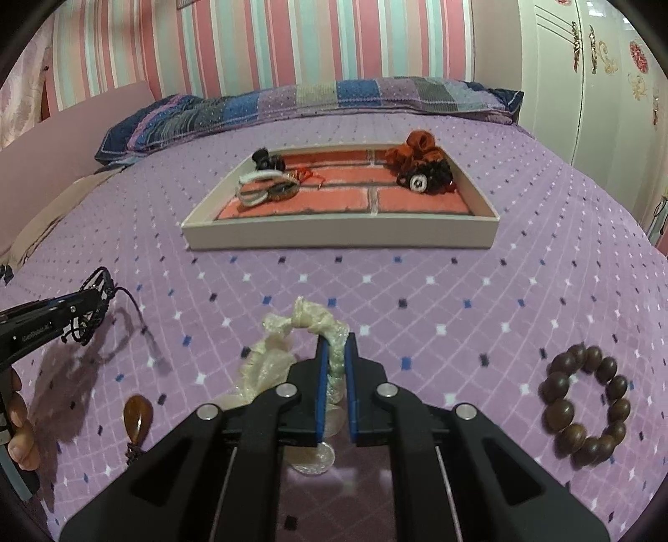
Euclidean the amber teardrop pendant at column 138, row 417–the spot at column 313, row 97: 1.069 m.
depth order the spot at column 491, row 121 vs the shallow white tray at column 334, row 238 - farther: The spot at column 491, row 121.
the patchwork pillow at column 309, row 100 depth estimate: 0.840 m.
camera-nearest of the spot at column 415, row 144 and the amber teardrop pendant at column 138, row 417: The amber teardrop pendant at column 138, row 417.
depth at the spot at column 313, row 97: 0.836 m.
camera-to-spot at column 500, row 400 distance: 0.115 m.
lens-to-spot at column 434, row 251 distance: 0.227 m.
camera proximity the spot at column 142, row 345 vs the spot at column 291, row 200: The spot at column 142, row 345.
